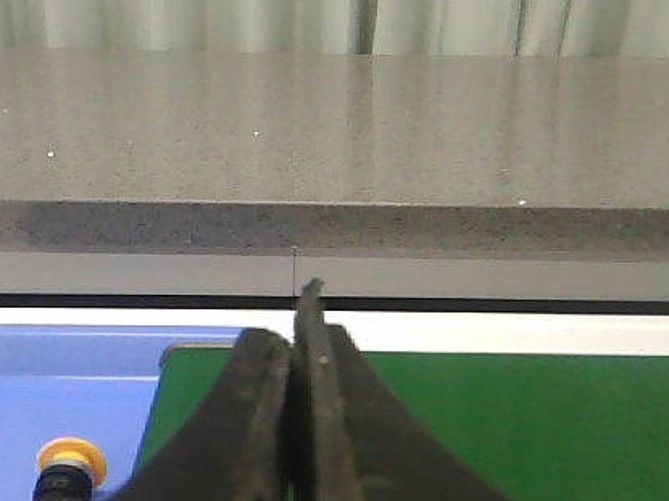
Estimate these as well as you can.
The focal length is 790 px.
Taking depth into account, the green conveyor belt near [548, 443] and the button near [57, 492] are 25.1 cm apart.
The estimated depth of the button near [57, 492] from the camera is 41.4 cm.
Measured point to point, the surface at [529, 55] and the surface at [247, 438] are 118.1 cm apart.
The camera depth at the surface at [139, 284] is 65.0 cm.
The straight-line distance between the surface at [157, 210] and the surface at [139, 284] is 7.3 cm.
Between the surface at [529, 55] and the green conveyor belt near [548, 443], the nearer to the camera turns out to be the green conveyor belt near [548, 443].
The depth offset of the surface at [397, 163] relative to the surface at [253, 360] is 60.5 cm.
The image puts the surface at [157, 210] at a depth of 61.4 cm.
